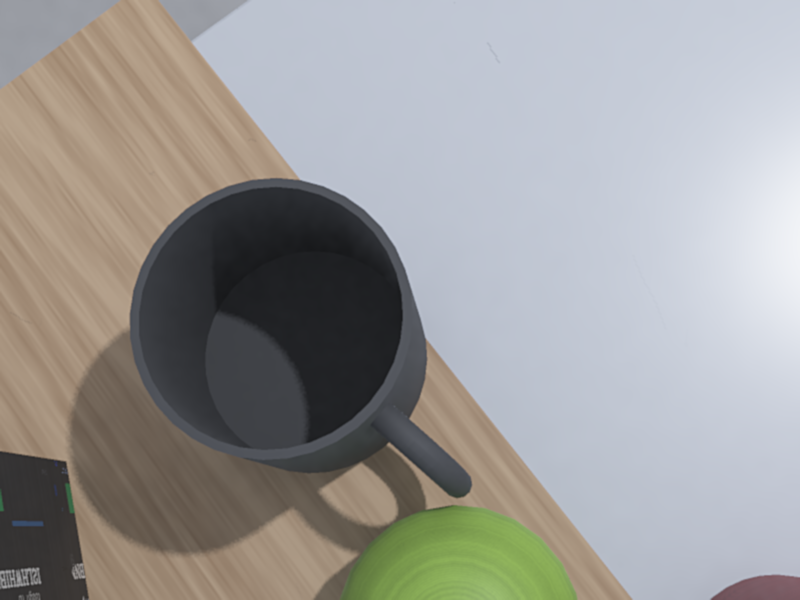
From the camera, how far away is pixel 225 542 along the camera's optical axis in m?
0.448

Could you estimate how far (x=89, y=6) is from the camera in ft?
2.344

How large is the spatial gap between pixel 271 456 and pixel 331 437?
0.019 meters

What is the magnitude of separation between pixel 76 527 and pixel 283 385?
97 millimetres

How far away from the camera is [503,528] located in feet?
1.268

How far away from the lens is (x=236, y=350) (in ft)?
1.503

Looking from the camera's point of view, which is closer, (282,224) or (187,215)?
(187,215)

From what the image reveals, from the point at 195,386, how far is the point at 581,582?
161 millimetres

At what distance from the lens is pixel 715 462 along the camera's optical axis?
44.1cm

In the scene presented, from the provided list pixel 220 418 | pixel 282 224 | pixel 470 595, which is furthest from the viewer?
pixel 220 418

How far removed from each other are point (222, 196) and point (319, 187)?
0.103 ft

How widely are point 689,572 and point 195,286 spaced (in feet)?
0.691

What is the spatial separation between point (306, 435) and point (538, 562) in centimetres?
11.2

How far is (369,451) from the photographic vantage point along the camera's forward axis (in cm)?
43.4

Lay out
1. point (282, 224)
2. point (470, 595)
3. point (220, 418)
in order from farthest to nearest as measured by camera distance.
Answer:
point (220, 418) → point (282, 224) → point (470, 595)

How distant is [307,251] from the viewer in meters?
0.463

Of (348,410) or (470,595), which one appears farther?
(348,410)

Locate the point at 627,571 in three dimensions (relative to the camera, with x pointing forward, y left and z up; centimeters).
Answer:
(43.6, -8.5, -10.1)

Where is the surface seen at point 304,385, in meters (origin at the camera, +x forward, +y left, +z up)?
(0.454, 0.037, -0.033)

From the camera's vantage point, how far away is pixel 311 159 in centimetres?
47.6

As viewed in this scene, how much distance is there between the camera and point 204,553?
0.448m

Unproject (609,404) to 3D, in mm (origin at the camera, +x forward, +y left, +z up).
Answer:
(448, -80, -40)

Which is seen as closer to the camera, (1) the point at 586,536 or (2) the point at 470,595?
(2) the point at 470,595
